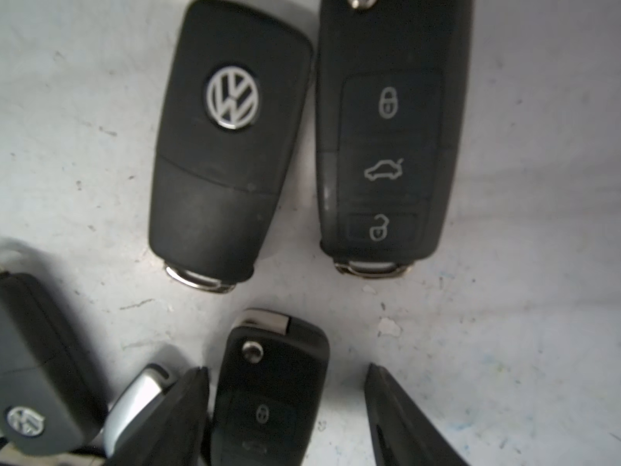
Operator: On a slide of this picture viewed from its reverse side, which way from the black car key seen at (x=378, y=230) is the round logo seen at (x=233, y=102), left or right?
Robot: Right
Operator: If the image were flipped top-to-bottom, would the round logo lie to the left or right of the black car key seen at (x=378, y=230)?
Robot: Left
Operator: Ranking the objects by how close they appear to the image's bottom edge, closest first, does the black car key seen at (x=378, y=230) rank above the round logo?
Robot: Yes
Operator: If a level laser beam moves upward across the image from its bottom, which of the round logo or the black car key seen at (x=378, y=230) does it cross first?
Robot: The black car key
